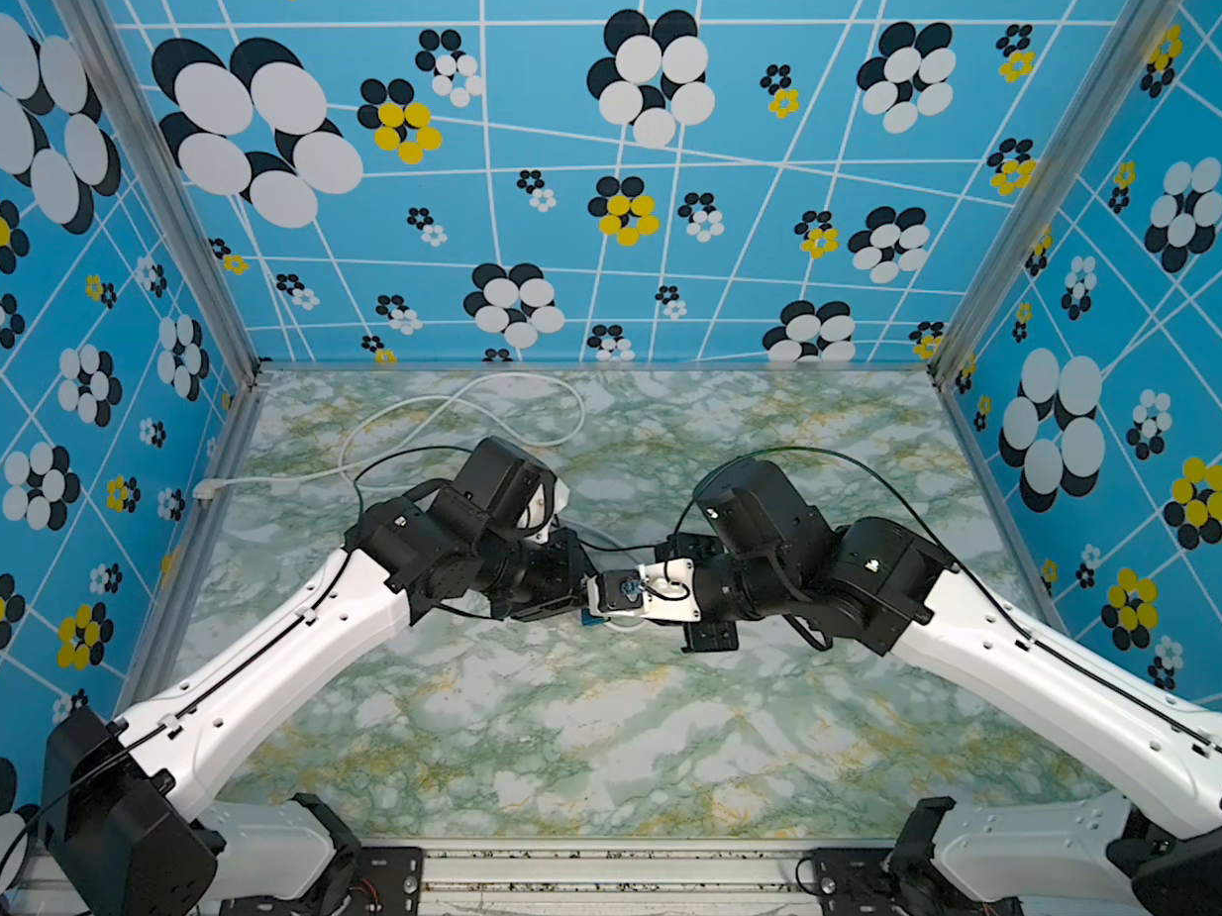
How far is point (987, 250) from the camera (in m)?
1.086
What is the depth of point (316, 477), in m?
1.091
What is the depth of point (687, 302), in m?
1.180
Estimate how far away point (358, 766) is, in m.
0.833
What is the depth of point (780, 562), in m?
0.524
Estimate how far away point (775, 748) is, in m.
0.845
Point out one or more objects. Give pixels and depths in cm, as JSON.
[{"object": "white power strip cord", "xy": [204, 490], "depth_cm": 108.5}]
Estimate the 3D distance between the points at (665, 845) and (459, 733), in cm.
25.8
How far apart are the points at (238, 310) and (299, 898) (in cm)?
86.5
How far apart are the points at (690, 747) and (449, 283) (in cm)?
74.2
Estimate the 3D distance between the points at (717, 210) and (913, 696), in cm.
69.2
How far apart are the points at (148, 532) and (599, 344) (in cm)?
75.3
